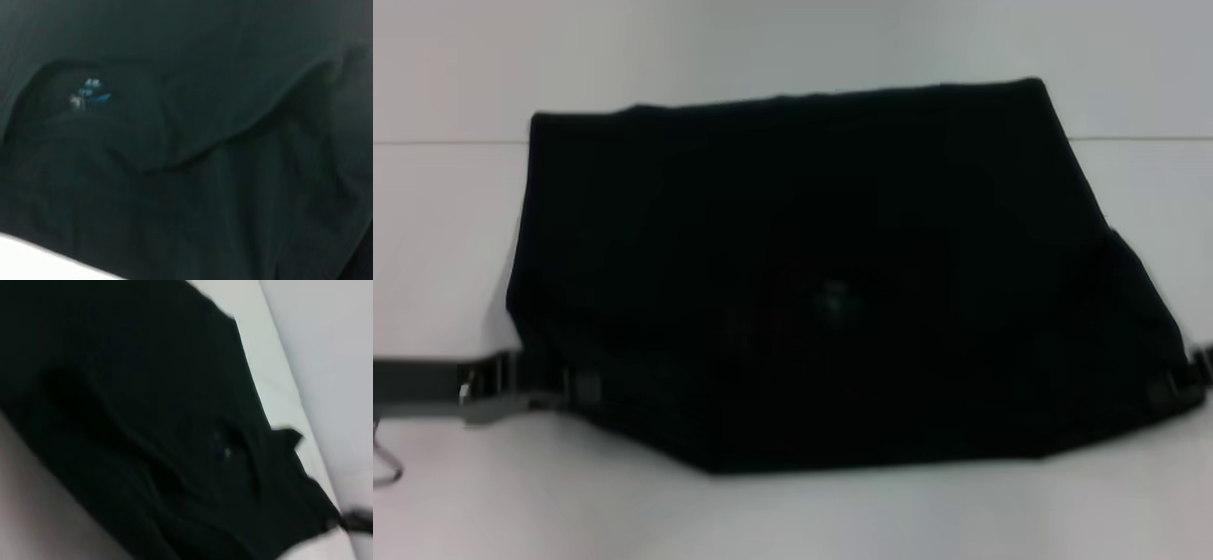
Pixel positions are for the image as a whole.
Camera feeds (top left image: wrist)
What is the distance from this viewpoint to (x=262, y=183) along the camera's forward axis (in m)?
0.244

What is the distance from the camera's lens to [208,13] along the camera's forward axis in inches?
12.47

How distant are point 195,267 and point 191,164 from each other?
0.246 feet

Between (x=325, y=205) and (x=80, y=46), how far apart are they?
0.293 meters

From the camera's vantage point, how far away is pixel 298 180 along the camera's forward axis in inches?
9.34

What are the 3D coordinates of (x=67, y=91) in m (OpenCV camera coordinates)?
(-0.124, -0.050, 0.361)

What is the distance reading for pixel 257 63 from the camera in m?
0.278

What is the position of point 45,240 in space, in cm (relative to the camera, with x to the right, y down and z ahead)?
(-12.4, 8.5, 30.4)

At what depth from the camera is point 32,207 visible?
12.73 inches

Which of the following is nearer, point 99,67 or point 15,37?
point 99,67

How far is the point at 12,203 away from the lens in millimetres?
336

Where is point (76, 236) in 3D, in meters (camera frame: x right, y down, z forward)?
(-0.093, 0.078, 0.292)

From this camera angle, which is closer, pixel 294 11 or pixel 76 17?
pixel 294 11

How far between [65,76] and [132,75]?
0.280 feet

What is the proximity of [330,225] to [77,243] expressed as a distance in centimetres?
19.3

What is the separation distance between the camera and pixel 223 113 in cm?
27.7

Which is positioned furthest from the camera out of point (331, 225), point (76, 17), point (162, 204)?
point (76, 17)

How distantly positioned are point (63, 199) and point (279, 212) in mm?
187

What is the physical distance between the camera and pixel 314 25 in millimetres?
267

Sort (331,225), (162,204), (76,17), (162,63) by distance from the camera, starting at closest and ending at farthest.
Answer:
1. (331,225)
2. (162,204)
3. (162,63)
4. (76,17)

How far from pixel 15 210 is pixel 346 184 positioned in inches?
11.15

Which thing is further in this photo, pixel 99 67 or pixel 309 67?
pixel 99 67

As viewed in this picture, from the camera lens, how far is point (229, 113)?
0.899 ft
